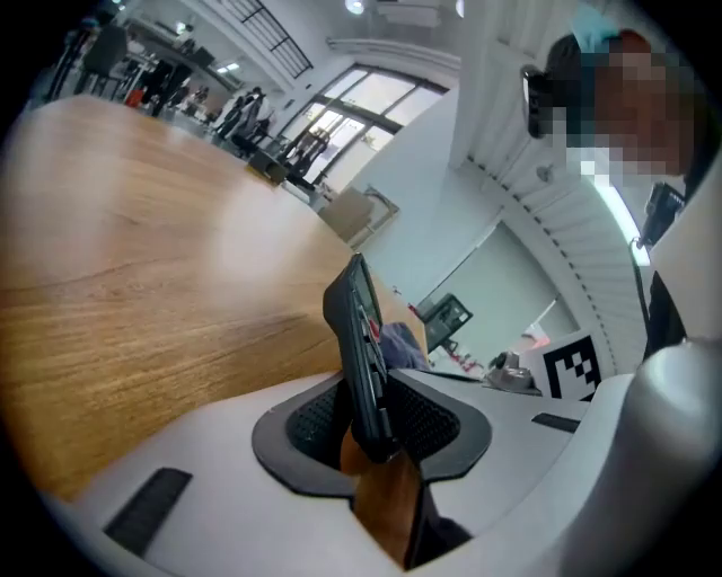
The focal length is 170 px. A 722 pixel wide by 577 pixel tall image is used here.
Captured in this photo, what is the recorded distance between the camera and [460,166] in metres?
2.304

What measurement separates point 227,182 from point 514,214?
3.328 m

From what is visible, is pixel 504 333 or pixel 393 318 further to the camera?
pixel 504 333

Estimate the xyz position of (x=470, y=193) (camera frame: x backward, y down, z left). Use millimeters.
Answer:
(-2326, -1522, -1700)

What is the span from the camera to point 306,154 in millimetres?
1899

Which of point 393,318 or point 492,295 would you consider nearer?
point 393,318

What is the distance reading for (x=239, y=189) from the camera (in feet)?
0.989

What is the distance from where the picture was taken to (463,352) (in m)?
2.684

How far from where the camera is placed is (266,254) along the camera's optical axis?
0.216 metres

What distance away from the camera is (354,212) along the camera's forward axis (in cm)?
268.5

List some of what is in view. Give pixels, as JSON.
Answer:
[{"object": "calculator", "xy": [358, 338]}]

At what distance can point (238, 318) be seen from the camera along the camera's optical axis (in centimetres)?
11.8

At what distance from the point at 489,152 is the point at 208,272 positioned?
310.5cm

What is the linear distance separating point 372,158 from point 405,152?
0.599 m

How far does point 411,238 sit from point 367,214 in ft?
2.665

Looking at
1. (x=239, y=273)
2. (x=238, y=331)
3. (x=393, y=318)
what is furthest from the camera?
(x=393, y=318)

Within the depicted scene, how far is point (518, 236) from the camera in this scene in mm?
2276

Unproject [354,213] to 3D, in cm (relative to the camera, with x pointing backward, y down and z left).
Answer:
(-268.2, -120.6, 18.8)
